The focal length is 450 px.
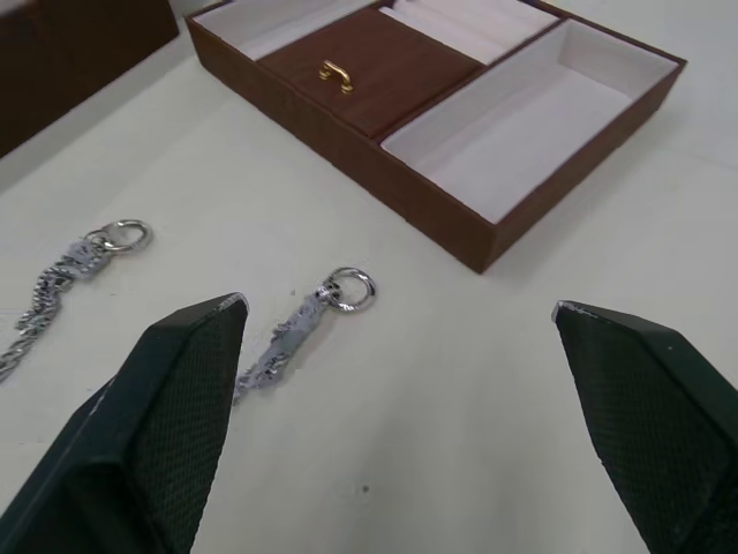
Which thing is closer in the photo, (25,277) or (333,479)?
(333,479)

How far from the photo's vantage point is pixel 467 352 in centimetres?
15.9

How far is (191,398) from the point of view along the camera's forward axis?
71 millimetres

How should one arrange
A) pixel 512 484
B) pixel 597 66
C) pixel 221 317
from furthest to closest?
pixel 597 66
pixel 512 484
pixel 221 317

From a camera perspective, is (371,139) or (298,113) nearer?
(371,139)

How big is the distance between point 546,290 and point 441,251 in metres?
0.04

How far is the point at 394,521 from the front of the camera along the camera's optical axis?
13.0 cm

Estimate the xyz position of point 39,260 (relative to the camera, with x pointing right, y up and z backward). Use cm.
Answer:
(-13.7, 0.6, -18.5)

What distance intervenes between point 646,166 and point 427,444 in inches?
6.65

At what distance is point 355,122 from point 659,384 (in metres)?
0.15

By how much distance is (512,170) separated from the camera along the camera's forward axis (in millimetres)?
211

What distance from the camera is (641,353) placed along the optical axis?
0.07 metres

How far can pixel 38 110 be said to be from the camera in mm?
226

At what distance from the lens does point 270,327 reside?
16.6 centimetres

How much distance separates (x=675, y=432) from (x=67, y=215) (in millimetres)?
229

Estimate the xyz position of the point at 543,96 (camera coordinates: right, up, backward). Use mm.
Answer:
(93, 97, -242)

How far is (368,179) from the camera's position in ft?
0.65

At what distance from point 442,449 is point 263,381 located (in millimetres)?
63

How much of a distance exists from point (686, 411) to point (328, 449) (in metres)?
0.10

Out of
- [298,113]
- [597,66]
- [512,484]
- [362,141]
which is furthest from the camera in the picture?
[597,66]

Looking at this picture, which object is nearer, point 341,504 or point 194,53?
point 341,504

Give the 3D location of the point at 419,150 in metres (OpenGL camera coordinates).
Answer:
(0.022, 0.057, -0.205)

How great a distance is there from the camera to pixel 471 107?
21.6 cm
